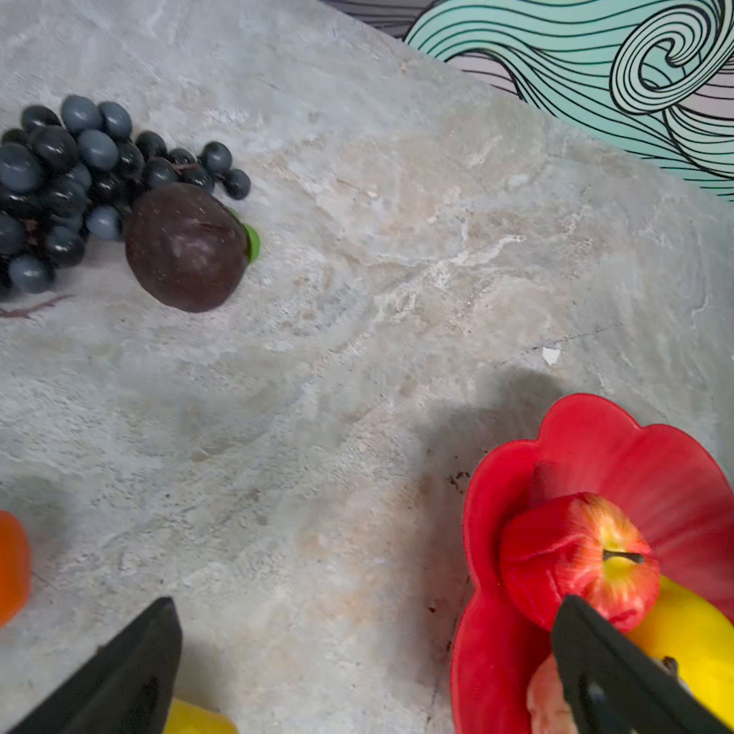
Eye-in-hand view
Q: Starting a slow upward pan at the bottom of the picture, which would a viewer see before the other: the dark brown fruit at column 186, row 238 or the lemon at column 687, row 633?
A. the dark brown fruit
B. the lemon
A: B. the lemon
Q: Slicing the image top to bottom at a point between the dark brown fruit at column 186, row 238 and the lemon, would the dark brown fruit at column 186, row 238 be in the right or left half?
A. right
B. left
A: B. left
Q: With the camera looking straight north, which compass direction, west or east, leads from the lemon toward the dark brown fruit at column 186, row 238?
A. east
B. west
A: B. west
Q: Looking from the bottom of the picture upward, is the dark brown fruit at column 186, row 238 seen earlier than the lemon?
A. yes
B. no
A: B. no
